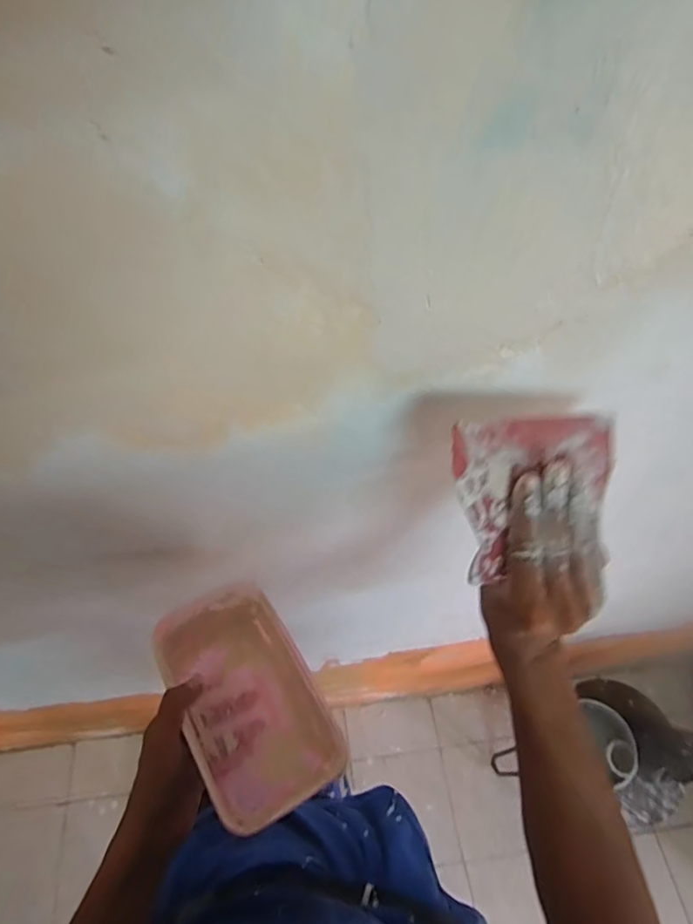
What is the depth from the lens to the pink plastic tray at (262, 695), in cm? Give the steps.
Edges: (190, 605), (292, 811)
True size parallel to the image plane ≈ 20.9 cm
Apparent size = √((292 − 190)² + (811 − 605)²) = 230 px
Focal length ≈ 510 px
Depth = focal length × true size / apparent size = 510 × 20.9 / 230 = 46.3 cm
